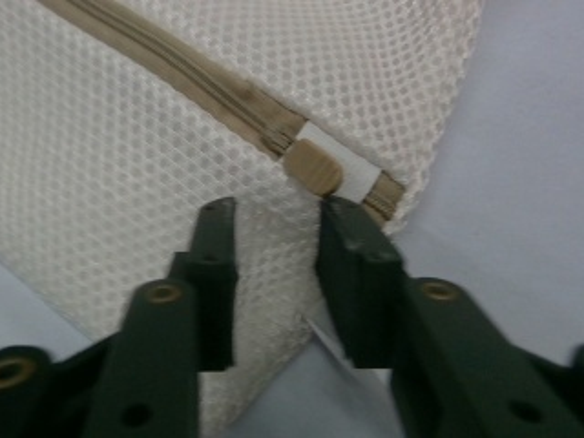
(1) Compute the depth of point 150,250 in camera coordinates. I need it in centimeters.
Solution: 10.5
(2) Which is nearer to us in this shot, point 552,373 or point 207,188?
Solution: point 552,373
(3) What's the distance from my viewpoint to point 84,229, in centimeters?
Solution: 10.6
